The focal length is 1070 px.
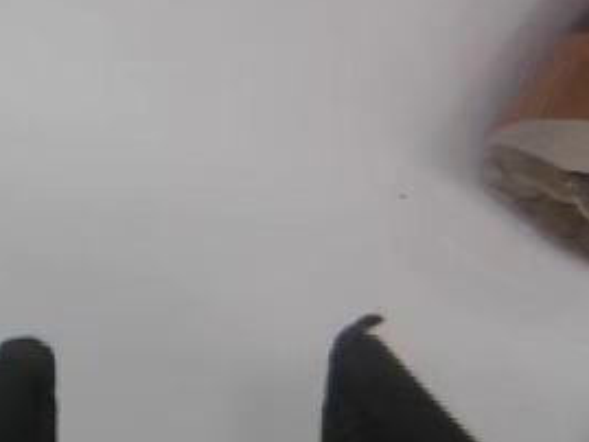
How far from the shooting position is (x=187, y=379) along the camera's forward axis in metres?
0.289

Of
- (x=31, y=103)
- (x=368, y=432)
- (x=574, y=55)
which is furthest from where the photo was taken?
(x=31, y=103)

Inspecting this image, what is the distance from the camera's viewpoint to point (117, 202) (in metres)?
0.286

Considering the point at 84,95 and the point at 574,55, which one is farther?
the point at 84,95

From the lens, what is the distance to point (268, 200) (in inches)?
11.45

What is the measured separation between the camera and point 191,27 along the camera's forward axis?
288 millimetres

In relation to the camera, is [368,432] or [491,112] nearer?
[368,432]

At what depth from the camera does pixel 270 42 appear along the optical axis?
0.953ft

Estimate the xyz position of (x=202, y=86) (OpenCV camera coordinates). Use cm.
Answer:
(-2.5, -3.6, 28.8)

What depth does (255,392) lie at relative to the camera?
0.954ft

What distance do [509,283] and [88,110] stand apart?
0.122m

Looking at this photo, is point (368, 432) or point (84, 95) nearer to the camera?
point (368, 432)

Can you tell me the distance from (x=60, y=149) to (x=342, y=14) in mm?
85

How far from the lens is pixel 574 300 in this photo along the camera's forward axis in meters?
0.301

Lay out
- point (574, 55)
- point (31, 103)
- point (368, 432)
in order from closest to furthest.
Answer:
1. point (368, 432)
2. point (574, 55)
3. point (31, 103)

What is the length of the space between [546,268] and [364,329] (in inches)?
2.02

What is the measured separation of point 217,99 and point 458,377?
0.098m

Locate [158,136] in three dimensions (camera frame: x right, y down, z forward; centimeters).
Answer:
(-3.6, -2.3, 28.7)

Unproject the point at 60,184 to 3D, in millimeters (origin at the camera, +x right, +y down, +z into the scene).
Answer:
(-63, -9, 284)

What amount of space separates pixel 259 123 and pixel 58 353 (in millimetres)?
82

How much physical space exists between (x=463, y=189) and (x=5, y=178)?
0.123 m

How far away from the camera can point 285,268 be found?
29.2 cm

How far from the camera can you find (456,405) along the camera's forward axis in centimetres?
29.8
